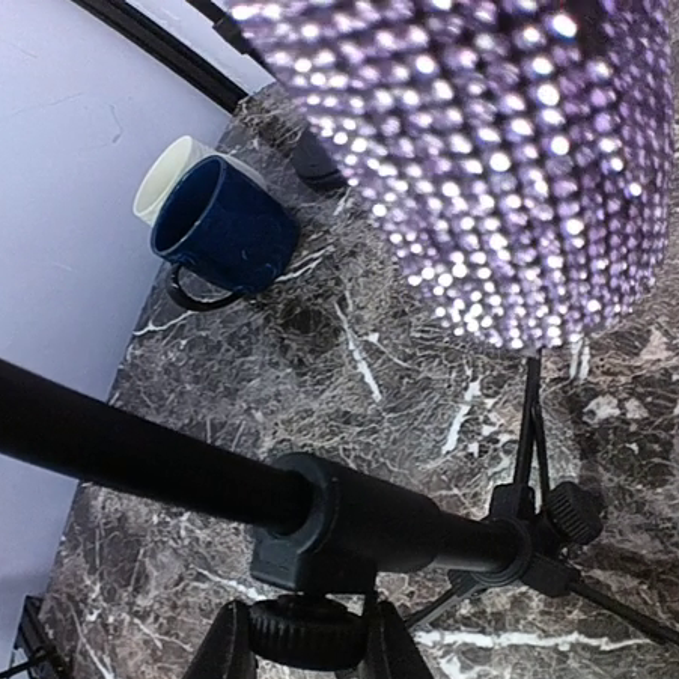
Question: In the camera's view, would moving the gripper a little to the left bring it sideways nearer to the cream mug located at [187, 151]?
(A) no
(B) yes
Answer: B

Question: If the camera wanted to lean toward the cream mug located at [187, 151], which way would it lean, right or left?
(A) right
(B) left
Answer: B

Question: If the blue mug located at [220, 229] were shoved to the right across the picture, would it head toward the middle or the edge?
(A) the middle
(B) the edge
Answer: A

